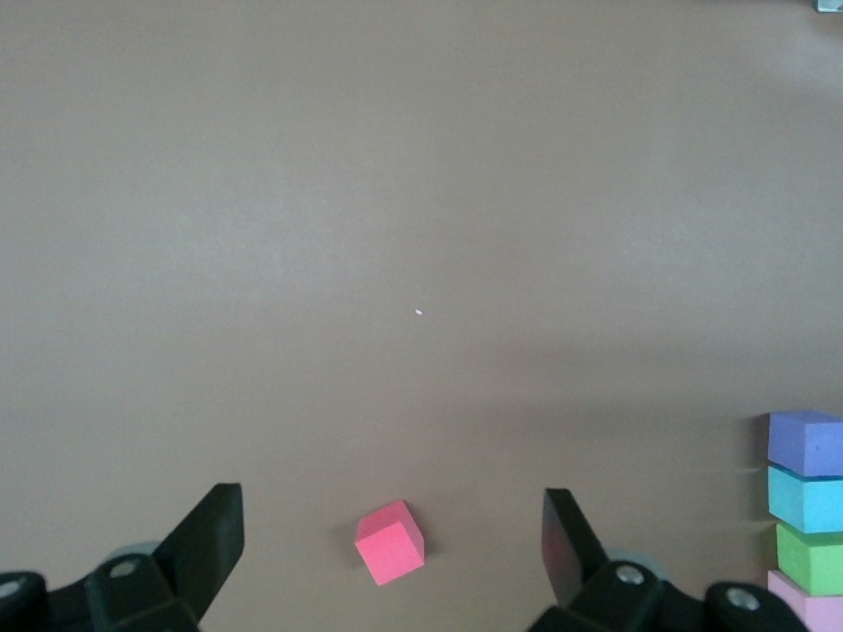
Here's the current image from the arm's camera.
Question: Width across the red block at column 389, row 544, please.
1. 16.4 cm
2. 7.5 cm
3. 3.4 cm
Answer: 2. 7.5 cm

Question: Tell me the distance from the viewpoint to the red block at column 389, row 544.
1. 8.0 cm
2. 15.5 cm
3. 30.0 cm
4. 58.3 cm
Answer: 4. 58.3 cm

